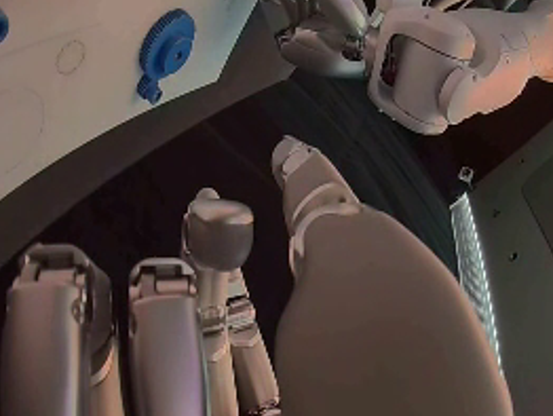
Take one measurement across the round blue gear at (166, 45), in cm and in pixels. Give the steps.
Physical size ~ 7.3 cm
Endpoints: (139, 88), (188, 14)
Apparent size = sqrt((188 - 139)**2 + (88 - 14)**2) = 89 px
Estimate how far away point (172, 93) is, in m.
0.309
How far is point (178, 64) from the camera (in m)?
0.242
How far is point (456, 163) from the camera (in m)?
2.422
